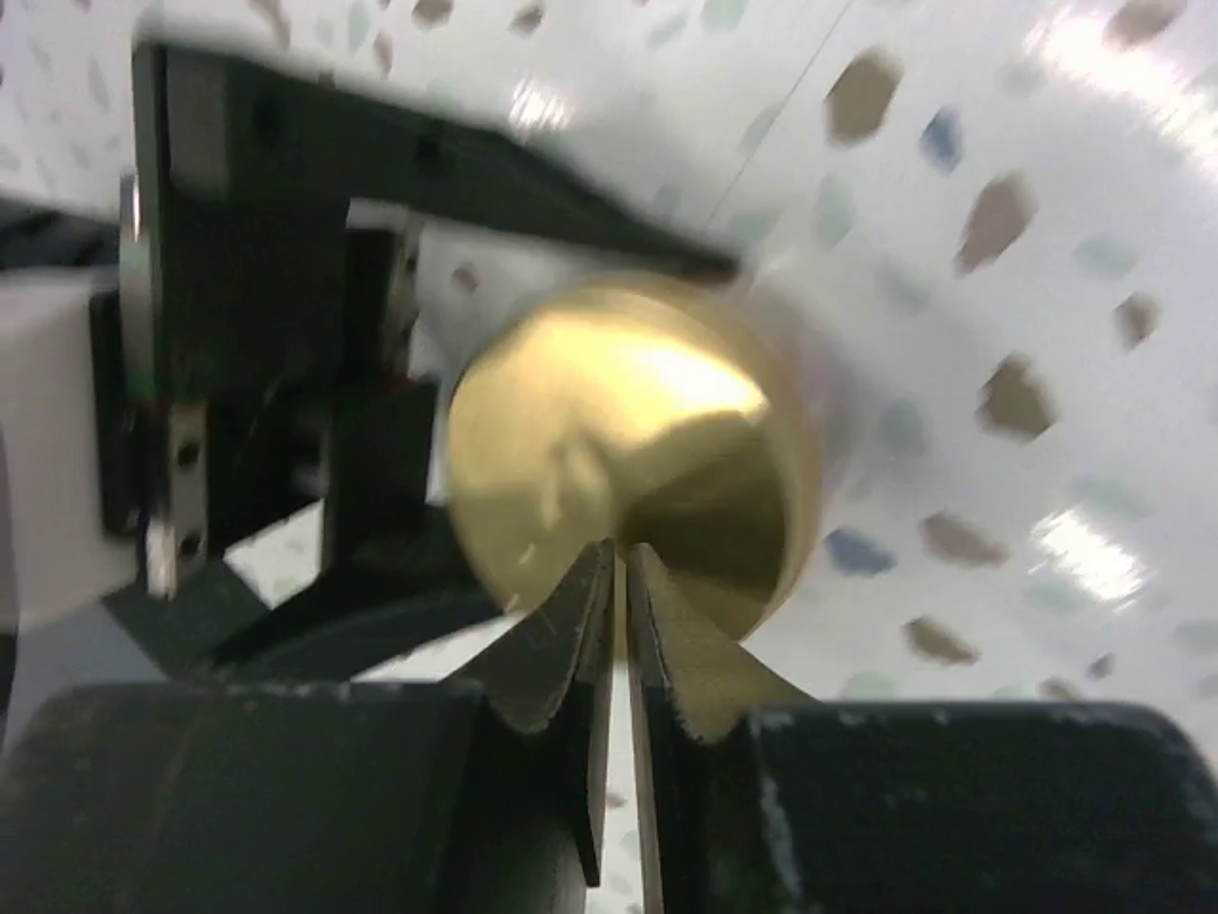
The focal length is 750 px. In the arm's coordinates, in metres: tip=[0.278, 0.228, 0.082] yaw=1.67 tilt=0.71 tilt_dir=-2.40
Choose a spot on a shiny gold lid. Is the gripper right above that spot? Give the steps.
Shiny gold lid: at (632, 417)
Spot straight below the gripper: (738, 457)
Error right in the image ≈ 0.001 m
Error up in the image ≈ 0.028 m
Image right, in the arm's axes = (cos(yaw), sin(yaw)) = (cos(1.67), sin(1.67)) = (-0.099, 0.995)
Image up, in the arm's axes = (-sin(yaw), cos(yaw)) = (-0.995, -0.099)
Move = error right · image right + error up · image up = 0.001 · (-0.099, 0.995) + 0.028 · (-0.995, -0.099) = (-0.028, -0.002) m
New position = tip + move = (0.278, 0.228) + (-0.028, -0.002) = (0.250, 0.226) m
Length of the move = √((-0.028)² + (-0.002)²) = 0.028 m
Lined up (within 0.02 m)? 0.028 ≥ 0.02, so no
